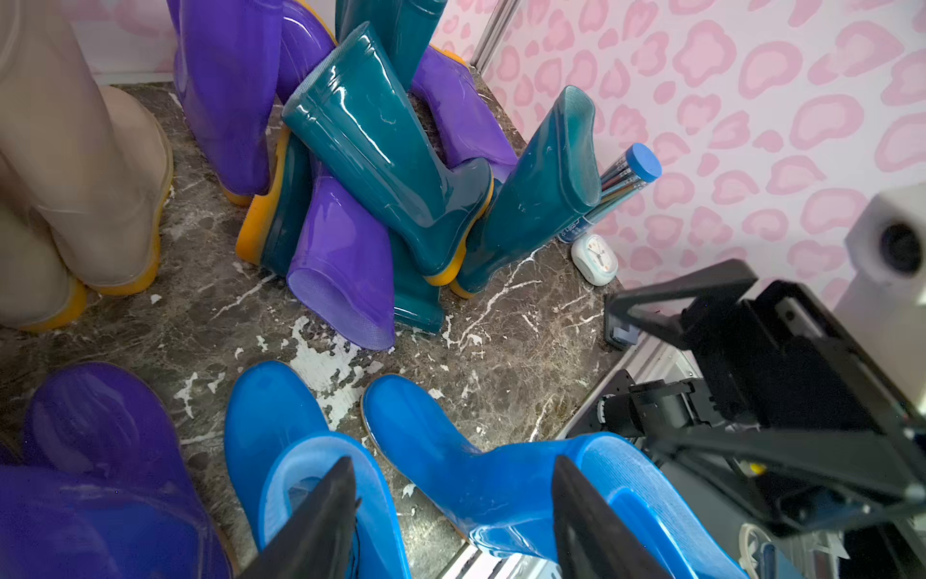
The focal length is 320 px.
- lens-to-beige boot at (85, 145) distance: 216mm
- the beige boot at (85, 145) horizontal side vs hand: left
